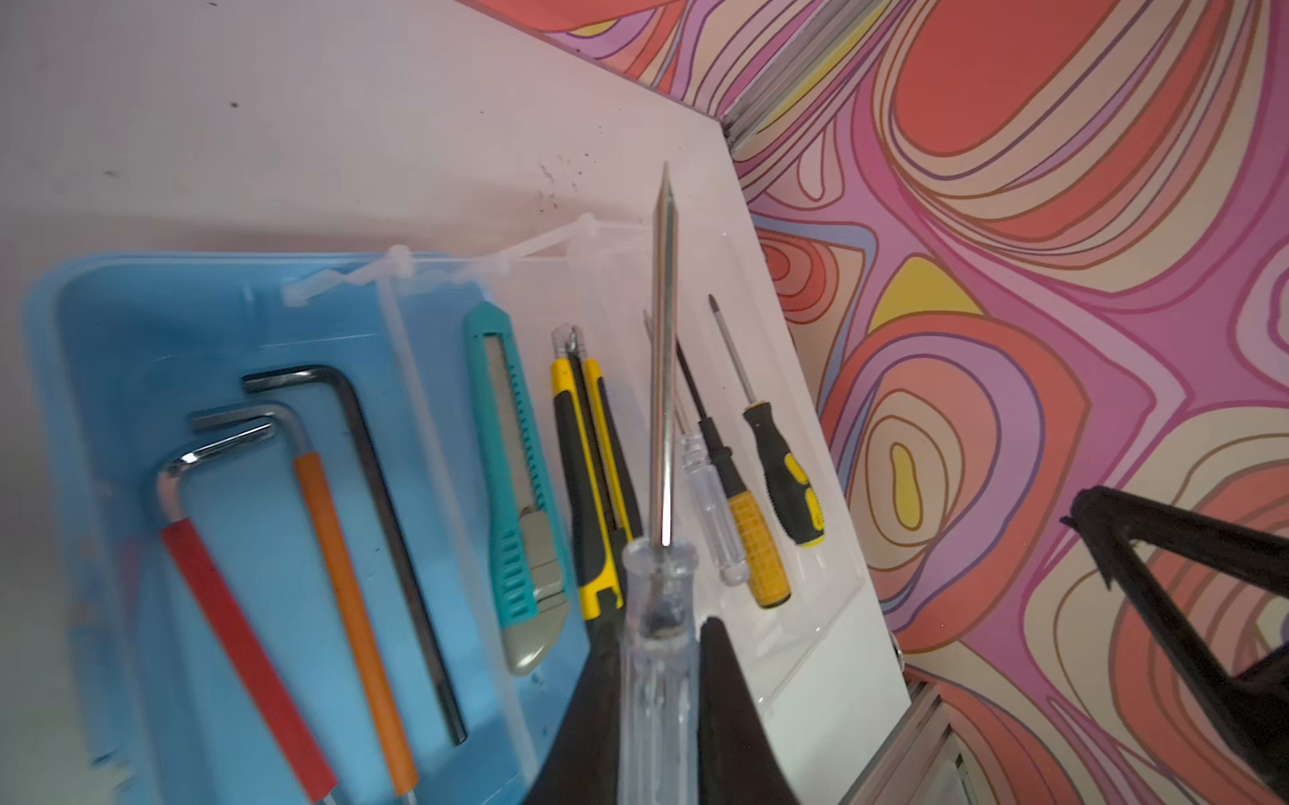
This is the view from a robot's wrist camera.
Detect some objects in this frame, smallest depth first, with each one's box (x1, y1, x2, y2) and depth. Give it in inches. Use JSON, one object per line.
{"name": "teal utility knife", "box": [465, 302, 574, 676], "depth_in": 7.8}
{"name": "orange hex key", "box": [192, 402, 419, 805], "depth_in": 8.8}
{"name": "yellow black screwdriver", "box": [677, 342, 791, 609], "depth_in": 9.1}
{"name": "yellow black screwdriver", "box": [708, 294, 824, 547], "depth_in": 10.3}

